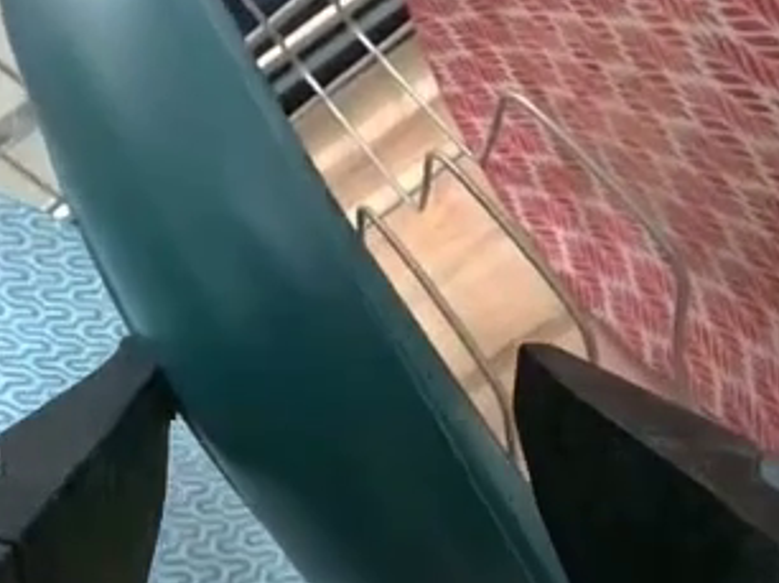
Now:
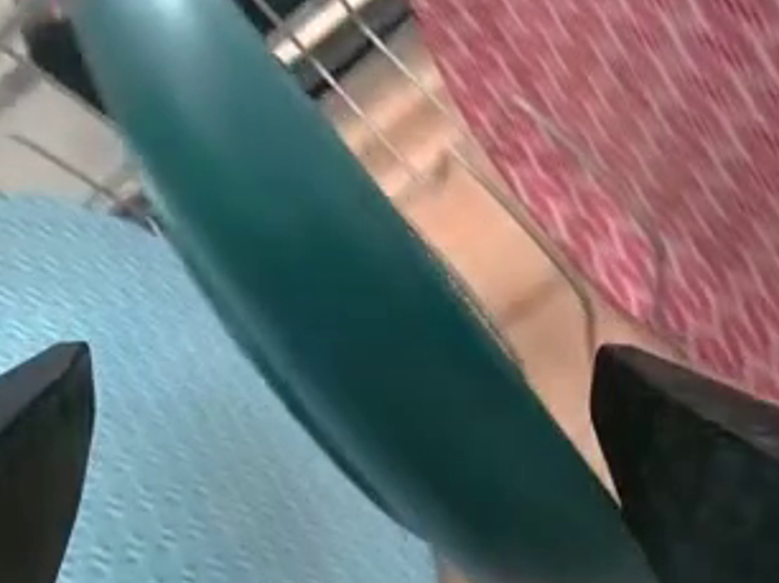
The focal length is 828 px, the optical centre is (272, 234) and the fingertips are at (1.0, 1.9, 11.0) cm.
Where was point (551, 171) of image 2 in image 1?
[556, 192]
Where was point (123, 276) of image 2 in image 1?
[55, 282]
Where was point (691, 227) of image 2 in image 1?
[721, 269]
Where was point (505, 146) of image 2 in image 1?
[503, 159]
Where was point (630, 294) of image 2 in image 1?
[643, 336]
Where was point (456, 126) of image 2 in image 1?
[452, 138]
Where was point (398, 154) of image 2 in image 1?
[385, 169]
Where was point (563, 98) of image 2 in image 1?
[575, 102]
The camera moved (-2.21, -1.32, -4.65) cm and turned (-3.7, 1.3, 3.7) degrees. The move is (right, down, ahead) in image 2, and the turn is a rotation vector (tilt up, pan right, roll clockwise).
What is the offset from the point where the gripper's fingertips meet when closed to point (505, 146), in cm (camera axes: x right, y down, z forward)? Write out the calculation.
Same point in image 1: (503, 159)
Lens distortion: small
With the camera's turn undone = (503, 159) rotated by (3.7, -1.3, -3.7) degrees = (478, 91)
Disparity in y = 91 - 146 = -55 px
Pixels from centre = 91 - 234 = -143 px
Depth = (focal length × move down - pixels from centre × move ahead) / disparity = (828 × (-1.32) - (-143) × (-4.65)) / (-55) = (-1092.96 - 664.95) / (-55) = -1757.91 / (-55) = 32.0 cm
Right of the camera = (x - centre x) × depth / focal length = (505 - 272) × 32.0 / 828 = 9.0 cm
Down from the camera = (y - centre y) × depth / focal length = (146 - 234) × 32.0 / 828 = -3.4 cm
From the fingertips = (right, down, depth) - fingertips = (9.0, -3.4, 32.0) - (1.0, 1.9, 11.0) = (8.0, -5.3, 21.0) cm
Between the fingers? no
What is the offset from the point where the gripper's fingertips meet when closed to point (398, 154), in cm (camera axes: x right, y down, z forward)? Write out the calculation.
Same point in image 1: (385, 169)
Lens distortion: small
With the camera's turn undone = (385, 169) rotated by (3.7, -1.3, -3.7) degrees = (361, 109)
Disparity in y = 109 - 154 = -45 px
Pixels from centre = 109 - 234 = -125 px
Depth = (focal length × move down - pixels from centre × move ahead) / disparity = (828 × (-1.32) - (-125) × (-4.65)) / (-45) = (-1092.96 - 581.25) / (-45) = -1674.21 / (-45) = 37.2 cm
Right of the camera = (x - centre x) × depth / focal length = (398 - 272) × 37.2 / 828 = 5.7 cm
Down from the camera = (y - centre y) × depth / focal length = (154 - 234) × 37.2 / 828 = -3.6 cm
From the fingertips = (right, down, depth) - fingertips = (5.7, -3.6, 37.2) - (1.0, 1.9, 11.0) = (4.7, -5.5, 26.2) cm
Between the fingers? no
